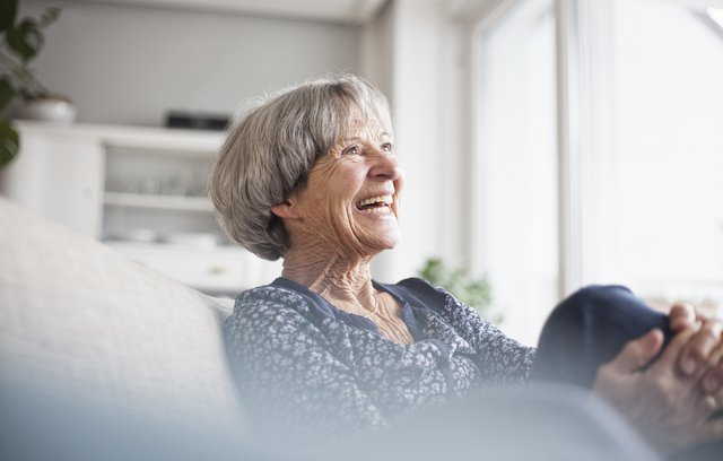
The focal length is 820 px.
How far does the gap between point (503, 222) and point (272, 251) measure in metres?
3.07

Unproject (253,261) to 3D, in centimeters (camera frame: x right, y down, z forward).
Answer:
(-61, 18, 462)

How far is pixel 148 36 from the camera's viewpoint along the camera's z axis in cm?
520

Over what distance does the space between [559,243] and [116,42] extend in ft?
10.4

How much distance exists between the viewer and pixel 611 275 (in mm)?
3256

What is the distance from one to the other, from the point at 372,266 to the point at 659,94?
2.32 m

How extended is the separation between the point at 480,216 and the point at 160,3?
2426 millimetres

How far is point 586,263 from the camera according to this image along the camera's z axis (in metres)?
3.30

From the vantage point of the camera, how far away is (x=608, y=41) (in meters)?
3.30

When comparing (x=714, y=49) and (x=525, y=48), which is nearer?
(x=714, y=49)

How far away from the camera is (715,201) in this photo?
2.80m

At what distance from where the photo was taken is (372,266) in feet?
16.4

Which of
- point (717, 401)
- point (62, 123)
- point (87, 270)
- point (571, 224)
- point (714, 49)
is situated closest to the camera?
point (87, 270)

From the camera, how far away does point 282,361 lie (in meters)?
1.00

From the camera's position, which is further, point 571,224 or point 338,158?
point 571,224

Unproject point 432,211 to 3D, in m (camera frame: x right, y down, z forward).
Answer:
(0.41, -0.11, 4.74)

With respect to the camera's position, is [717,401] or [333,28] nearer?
[717,401]

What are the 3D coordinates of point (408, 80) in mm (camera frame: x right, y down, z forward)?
(270, -863, 4730)

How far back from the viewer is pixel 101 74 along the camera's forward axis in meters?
5.14

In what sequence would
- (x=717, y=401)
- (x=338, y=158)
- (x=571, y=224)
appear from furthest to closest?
(x=571, y=224) → (x=338, y=158) → (x=717, y=401)

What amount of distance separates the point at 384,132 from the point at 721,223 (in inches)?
69.1

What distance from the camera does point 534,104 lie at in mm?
4145

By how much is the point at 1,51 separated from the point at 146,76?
848 millimetres
